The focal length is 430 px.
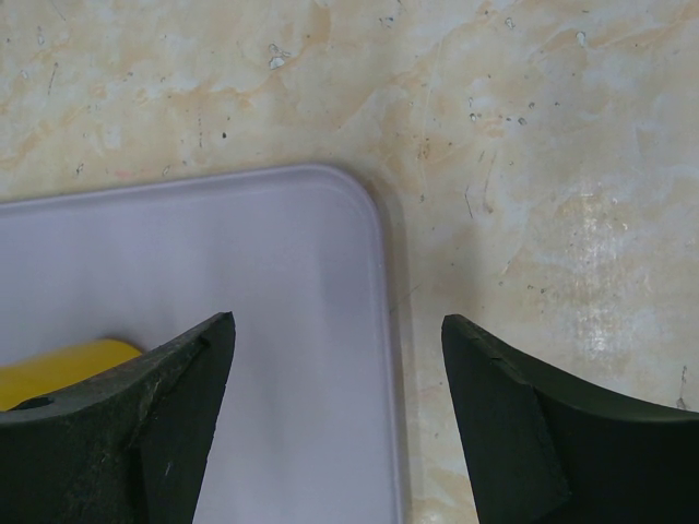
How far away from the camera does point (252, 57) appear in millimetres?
216

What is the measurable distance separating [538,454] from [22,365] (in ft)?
0.699

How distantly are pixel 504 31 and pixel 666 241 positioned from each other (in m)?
0.113

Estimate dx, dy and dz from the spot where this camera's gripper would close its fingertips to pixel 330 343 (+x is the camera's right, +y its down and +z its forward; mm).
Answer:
(-6, 20, 71)

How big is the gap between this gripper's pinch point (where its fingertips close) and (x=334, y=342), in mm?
73

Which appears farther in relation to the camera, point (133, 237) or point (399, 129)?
point (133, 237)

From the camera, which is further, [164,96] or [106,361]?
[164,96]

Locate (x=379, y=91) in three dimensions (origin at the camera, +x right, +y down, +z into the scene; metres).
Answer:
(0.014, -0.082, 0.201)

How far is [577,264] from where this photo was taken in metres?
0.186

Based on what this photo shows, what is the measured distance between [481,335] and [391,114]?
124mm

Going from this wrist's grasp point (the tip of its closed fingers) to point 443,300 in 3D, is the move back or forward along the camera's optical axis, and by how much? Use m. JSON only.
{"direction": "forward", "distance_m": 0.055}

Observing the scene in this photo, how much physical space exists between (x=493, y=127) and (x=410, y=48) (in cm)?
5.3

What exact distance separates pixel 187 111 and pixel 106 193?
6.9cm

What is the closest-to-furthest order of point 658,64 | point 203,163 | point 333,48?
point 658,64 → point 333,48 → point 203,163

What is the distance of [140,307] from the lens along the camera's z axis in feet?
0.820

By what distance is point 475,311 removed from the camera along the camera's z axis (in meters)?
0.200

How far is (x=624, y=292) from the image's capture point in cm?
18.2

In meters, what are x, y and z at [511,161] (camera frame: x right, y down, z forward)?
(0.072, -0.046, 0.189)

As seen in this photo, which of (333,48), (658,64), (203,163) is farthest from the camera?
(203,163)

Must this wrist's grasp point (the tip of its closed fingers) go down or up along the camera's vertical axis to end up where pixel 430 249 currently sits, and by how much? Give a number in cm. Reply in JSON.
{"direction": "up", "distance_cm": 2.8}

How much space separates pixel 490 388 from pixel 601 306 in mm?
115

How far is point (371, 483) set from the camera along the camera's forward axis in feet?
0.730

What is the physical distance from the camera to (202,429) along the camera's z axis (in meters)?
0.116

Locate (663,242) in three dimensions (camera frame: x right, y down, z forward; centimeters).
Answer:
(13.1, -0.9, 17.6)

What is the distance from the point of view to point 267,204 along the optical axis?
0.725ft

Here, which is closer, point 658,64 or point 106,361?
point 658,64

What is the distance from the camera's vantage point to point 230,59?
22.0 cm
